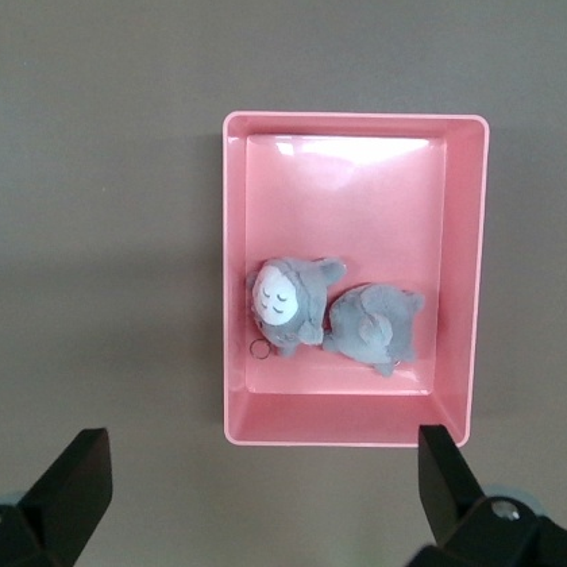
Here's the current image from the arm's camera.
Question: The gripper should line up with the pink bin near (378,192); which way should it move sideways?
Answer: Right.

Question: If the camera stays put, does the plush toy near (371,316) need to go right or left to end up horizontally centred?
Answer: Left.

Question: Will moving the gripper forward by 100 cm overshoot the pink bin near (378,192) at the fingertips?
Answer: Yes.

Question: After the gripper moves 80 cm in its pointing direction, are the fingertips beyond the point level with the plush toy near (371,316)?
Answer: Yes.

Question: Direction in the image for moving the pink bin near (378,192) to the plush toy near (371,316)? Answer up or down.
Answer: Down.

